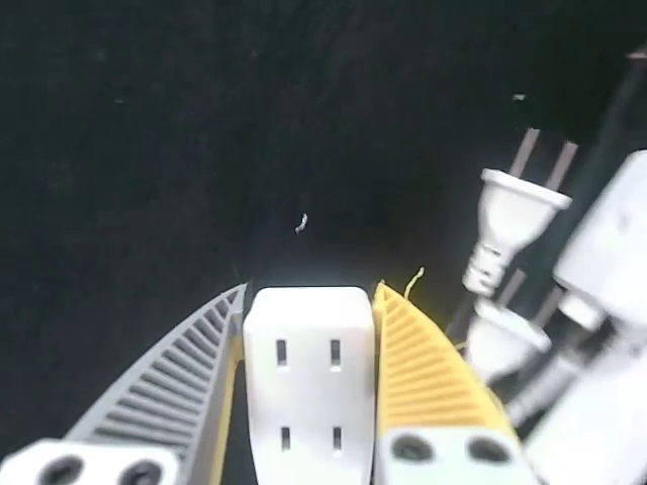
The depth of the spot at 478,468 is seven centimetres.
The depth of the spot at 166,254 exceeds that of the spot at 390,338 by five centimetres.
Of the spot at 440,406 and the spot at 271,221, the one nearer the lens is the spot at 440,406.
